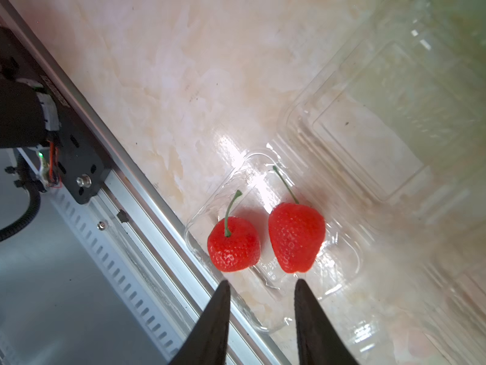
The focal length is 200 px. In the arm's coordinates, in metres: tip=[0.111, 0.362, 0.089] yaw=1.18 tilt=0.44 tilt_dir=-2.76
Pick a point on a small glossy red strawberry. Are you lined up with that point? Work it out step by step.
Small glossy red strawberry: pixel (233, 238)
Going straight down, the gripper lands at: (278, 254)
Gap right in the picture ≈ -0.033 m
Gap up in the picture ≈ 0.002 m
Picture right, in the arm's axes = (cos(yaw), sin(yaw)) = (cos(1.18), sin(1.18)) = (0.381, 0.925)
Picture up, in the arm's axes = (-sin(yaw), cos(yaw)) = (-0.925, 0.381)
Move = gap right · picture right + gap up · picture up = -0.033 · (0.381, 0.925) + 0.002 · (-0.925, 0.381) = (-0.014, -0.030) m
New position = tip + move = (0.111, 0.362) + (-0.014, -0.030) = (0.097, 0.332) m
Distance to move = √((-0.014)² + (-0.030)²) = 0.033 m
Lined up (within 0.02 m)? 0.033 ≥ 0.02, so no
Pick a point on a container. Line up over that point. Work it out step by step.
Container: pixel (409, 145)
Going straight down, the gripper lands at: (278, 254)
Gap right in the picture ≈ 0.076 m
Gap up in the picture ≈ 0.066 m
Picture right, in the arm's axes = (cos(yaw), sin(yaw)) = (cos(1.18), sin(1.18)) = (0.381, 0.925)
Picture up, in the arm's axes = (-sin(yaw), cos(yaw)) = (-0.925, 0.381)
Move = gap right · picture right + gap up · picture up = 0.076 · (0.381, 0.925) + 0.066 · (-0.925, 0.381) = (-0.032, 0.095) m
New position = tip + move = (0.111, 0.362) + (-0.032, 0.095) = (0.079, 0.457) m
Distance to move = √((-0.032)² + 0.095²) = 0.100 m
Lined up before the move (within 0.02 m)? 0.100 ≥ 0.02, so no
